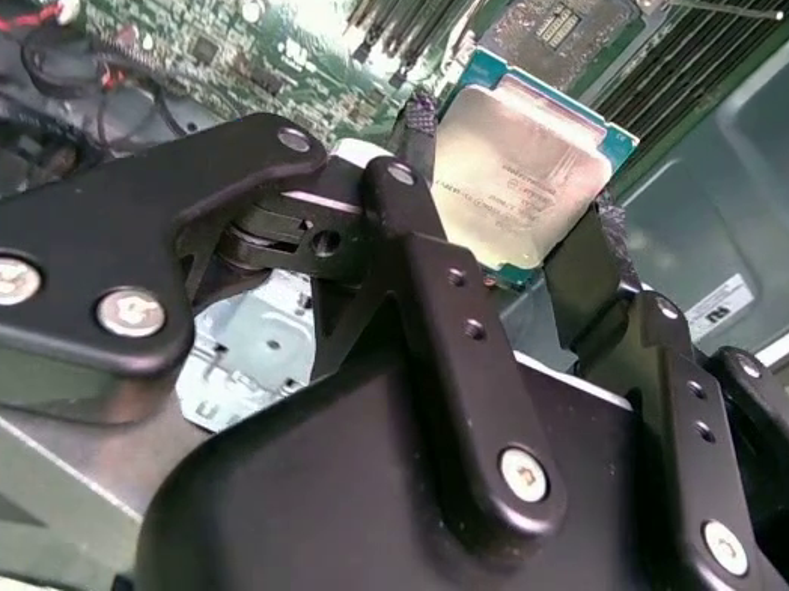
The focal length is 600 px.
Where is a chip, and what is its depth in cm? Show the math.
Location: (527, 157)
Opposite edges: (436, 128), (580, 215)
Apparent size = √((580 − 436)² + (215 − 128)²) = 168 px
Actual size ≈ 4.2 cm
Distance = focal length × actual size / apparent size = 600 × 4.2 / 168 = 15.0 cm
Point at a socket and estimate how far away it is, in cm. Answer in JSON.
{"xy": [568, 12], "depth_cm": 27.6}
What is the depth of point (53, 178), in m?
0.252
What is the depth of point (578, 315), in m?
0.135
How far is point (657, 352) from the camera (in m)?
0.100
